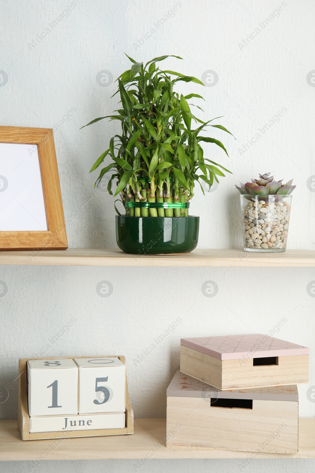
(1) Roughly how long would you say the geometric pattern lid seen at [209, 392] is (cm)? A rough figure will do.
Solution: Estimated 18 centimeters.
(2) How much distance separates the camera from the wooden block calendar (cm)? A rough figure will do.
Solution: Its depth is about 80 centimeters.
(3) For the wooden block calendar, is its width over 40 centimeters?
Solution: No
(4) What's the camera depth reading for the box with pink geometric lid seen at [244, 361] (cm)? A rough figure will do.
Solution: It's about 80 centimeters away.
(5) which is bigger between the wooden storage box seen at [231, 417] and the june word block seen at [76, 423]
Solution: The wooden storage box is the bigger object.
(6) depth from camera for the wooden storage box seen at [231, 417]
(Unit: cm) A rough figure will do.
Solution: Around 79 centimeters.
